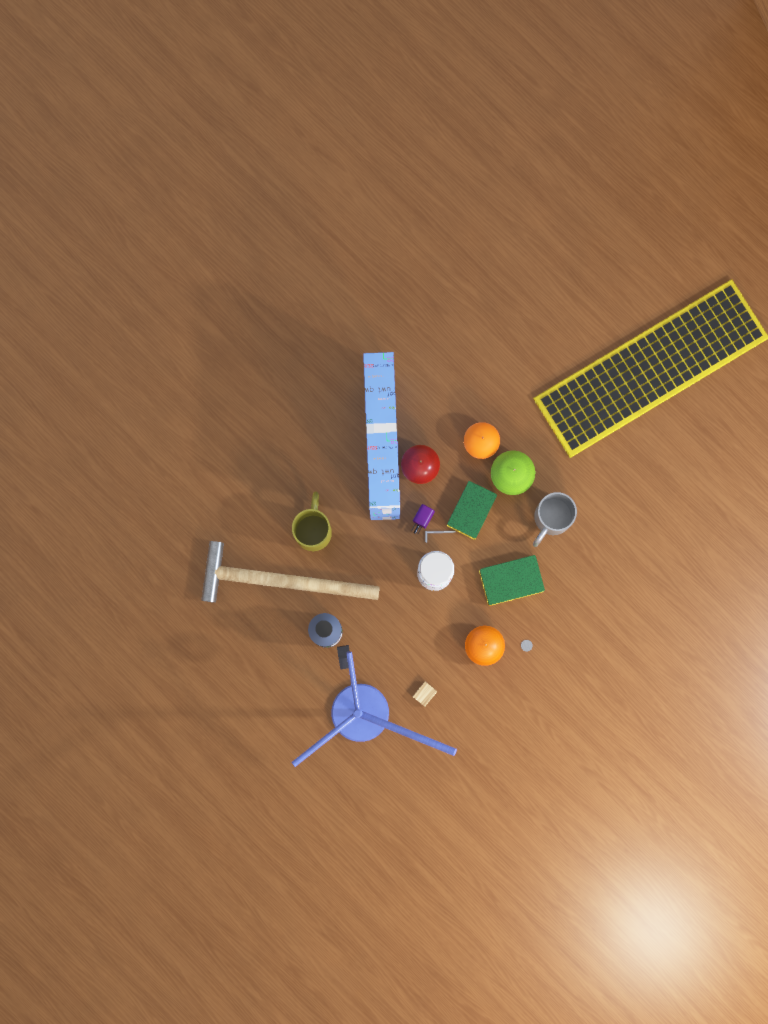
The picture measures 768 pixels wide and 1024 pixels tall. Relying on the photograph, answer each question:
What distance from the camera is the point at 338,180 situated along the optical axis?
3411mm

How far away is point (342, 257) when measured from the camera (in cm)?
339.5

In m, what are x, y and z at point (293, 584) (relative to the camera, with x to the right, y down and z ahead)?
(-0.165, 0.132, 3.307)

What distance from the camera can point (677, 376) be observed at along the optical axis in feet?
11.004

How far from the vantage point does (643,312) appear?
3381 mm

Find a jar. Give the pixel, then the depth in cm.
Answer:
(435,570), 319.9 cm

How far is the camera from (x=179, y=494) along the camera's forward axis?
3350 mm

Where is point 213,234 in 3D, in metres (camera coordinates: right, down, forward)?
(-0.320, -0.521, 3.401)

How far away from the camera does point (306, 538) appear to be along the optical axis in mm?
3336

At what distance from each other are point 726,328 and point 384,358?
0.666 m

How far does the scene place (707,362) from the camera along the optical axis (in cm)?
335.4

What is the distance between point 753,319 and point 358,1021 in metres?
1.471

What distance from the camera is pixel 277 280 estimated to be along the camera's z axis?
339.1cm

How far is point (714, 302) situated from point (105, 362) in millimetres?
1138

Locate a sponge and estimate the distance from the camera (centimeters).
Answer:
(471, 510), 331.4 centimeters

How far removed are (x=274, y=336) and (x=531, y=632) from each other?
72.8cm
